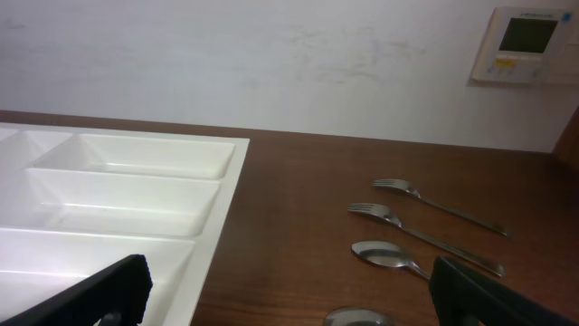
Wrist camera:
Question: When the wrist drifts right in the image from above the fork at (x=373, y=209), is it going toward or away from the metal handle at (x=481, y=262)?
Answer: toward

Question: If I want to set a napkin beside the metal handle at (x=481, y=262) on the side away from the fork at (x=373, y=209), which side of the metal handle at (x=481, y=262) is that in the image, right or left?
Answer: right

